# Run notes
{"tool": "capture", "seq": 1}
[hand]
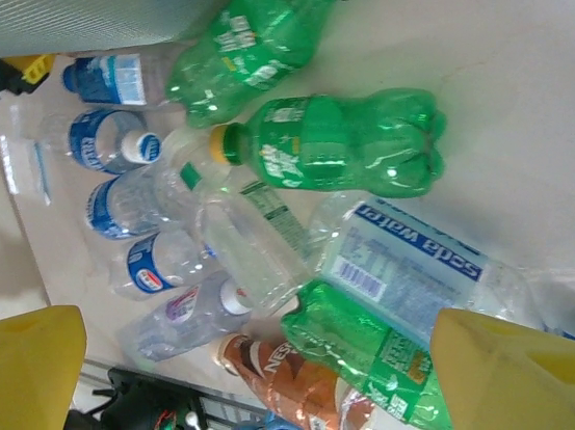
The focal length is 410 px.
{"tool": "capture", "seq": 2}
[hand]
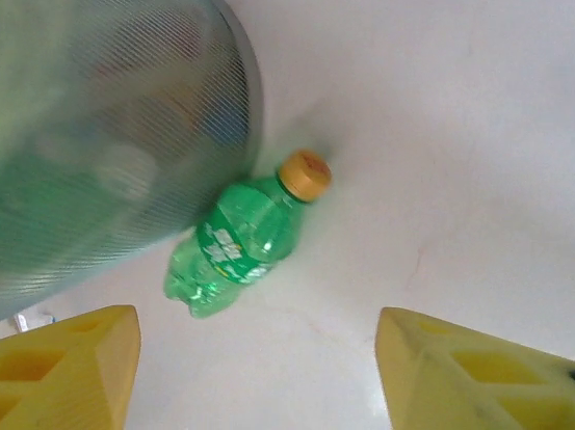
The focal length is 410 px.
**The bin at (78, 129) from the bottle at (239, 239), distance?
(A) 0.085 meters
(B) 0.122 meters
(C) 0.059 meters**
(B)

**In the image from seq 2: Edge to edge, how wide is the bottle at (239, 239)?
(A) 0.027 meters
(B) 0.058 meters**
(B)

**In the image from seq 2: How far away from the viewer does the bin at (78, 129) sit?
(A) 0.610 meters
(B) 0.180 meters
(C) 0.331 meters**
(B)

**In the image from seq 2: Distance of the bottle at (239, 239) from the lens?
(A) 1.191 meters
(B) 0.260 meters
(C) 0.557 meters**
(B)

